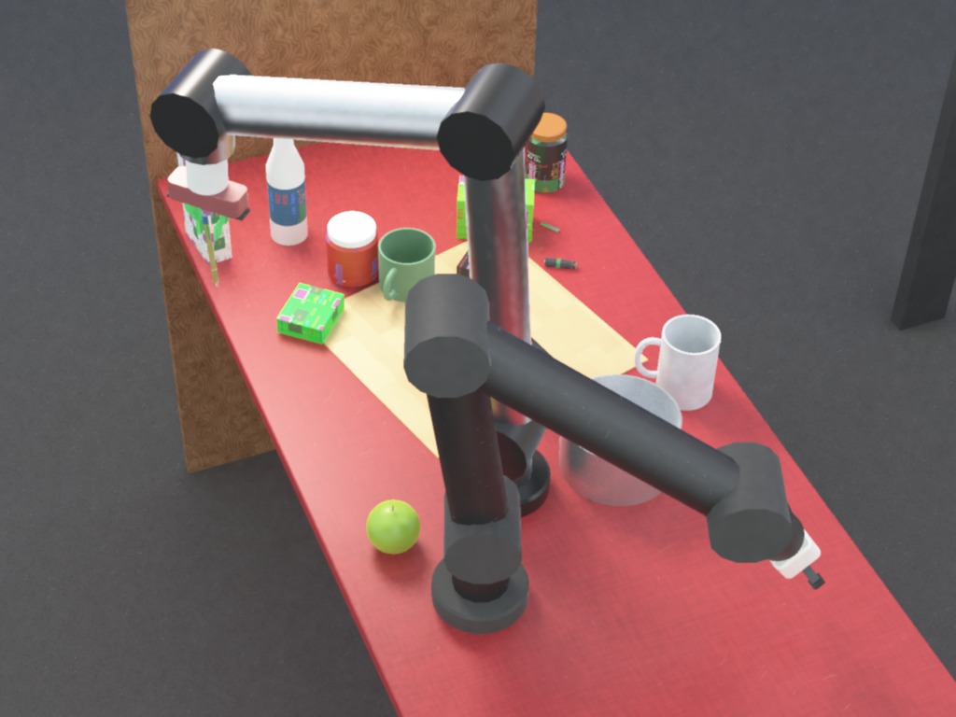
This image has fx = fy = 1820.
### The mug located at (404, 261) and the pen located at (210, 248): which is further from the camera?
I'd go with the mug.

### In this image, is the bottle located at (287, 193) over 200 centimetres away from the camera?
Yes

### Determine whether the spot at pixel (215, 342) or the spot at pixel (3, 281) is closer to the camera.
The spot at pixel (215, 342) is closest.

### Please tell me the depth of the spot at pixel (523, 225) as seen from the camera. Measure in centimeters.
Estimated at 223 centimetres.

### what is distance between the bottle located at (287, 193) and the mug located at (404, 261)
Measure in centimeters.
Roughly 21 centimetres.

### Which has the lower depth value, the spot at pixel (242, 393) or the spot at pixel (361, 243)?
The nearer one is the spot at pixel (361, 243).

